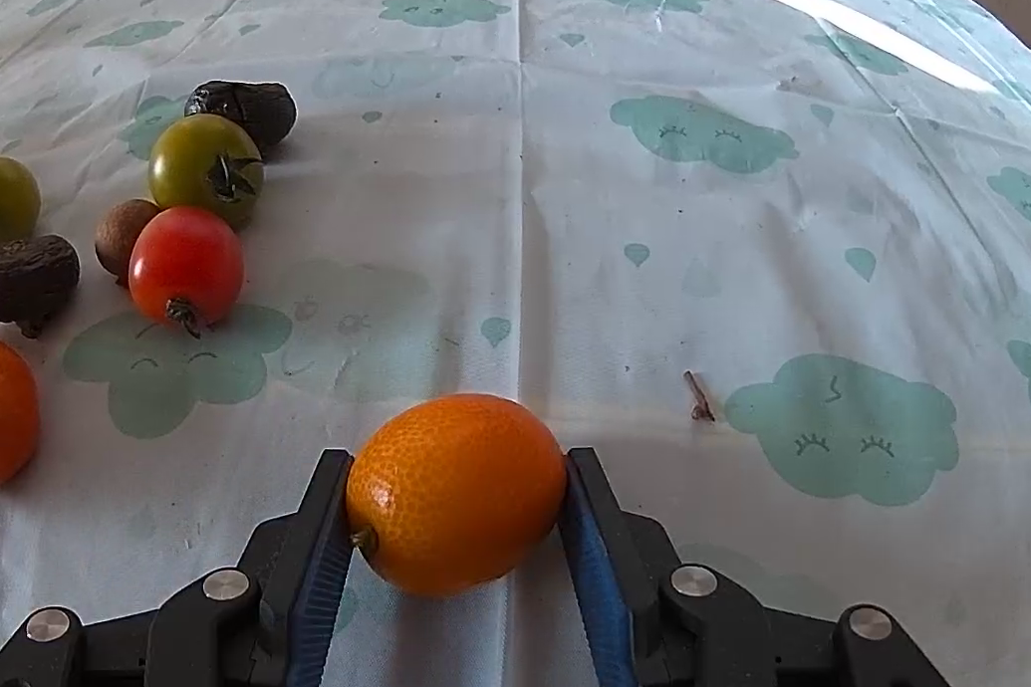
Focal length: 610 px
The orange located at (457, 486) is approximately 39 millimeters in width.
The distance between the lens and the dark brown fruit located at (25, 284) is 145 millimeters.
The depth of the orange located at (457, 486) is 96 millimeters.
